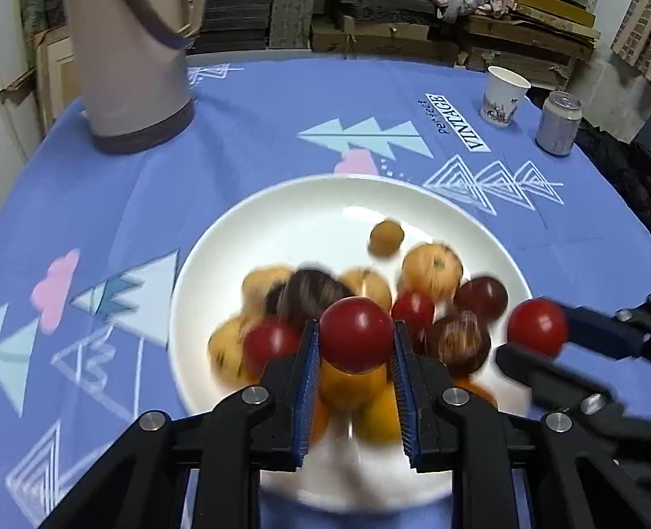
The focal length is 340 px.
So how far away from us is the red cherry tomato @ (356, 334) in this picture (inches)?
4.2 inches

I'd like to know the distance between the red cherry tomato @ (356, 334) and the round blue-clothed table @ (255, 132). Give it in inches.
14.2 inches

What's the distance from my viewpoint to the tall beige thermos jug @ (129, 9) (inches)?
9.4 inches

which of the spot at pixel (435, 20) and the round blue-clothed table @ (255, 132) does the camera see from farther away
the spot at pixel (435, 20)

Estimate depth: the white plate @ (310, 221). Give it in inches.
11.4 inches

